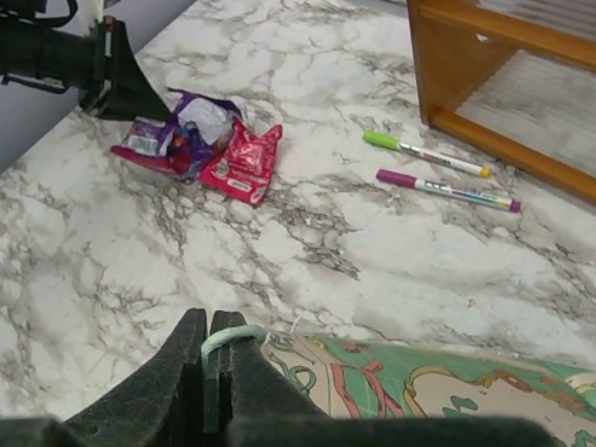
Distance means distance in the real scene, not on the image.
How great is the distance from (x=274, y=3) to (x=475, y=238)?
1.634 ft

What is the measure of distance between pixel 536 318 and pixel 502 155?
0.540 feet

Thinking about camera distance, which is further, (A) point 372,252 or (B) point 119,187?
(B) point 119,187

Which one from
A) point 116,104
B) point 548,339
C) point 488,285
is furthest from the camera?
point 116,104

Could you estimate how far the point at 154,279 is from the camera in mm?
611

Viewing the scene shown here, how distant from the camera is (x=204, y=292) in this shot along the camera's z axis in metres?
0.583

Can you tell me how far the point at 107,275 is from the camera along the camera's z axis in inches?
24.84

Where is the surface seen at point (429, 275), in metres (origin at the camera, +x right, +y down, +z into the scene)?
(0.120, 0.048, 0.530)

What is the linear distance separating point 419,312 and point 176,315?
245 millimetres

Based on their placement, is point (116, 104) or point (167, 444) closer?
point (167, 444)

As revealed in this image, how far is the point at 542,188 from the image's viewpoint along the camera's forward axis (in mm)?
552

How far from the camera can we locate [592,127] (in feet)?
1.894

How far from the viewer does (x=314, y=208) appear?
0.609 meters

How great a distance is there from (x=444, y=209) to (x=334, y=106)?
20.3 centimetres

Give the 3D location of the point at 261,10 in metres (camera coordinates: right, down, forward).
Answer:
(-0.055, -0.316, 0.845)

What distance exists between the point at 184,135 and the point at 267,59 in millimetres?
196

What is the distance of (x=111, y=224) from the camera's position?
2.217 feet

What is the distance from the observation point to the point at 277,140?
64.7 cm

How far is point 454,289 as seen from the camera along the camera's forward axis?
0.517 meters

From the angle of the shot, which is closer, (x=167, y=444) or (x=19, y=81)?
(x=167, y=444)

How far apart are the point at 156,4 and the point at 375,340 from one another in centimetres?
67.1

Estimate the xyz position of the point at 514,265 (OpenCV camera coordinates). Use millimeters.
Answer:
(189, 38, 515)

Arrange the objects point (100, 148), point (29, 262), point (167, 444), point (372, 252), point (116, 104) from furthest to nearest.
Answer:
1. point (100, 148)
2. point (29, 262)
3. point (116, 104)
4. point (372, 252)
5. point (167, 444)
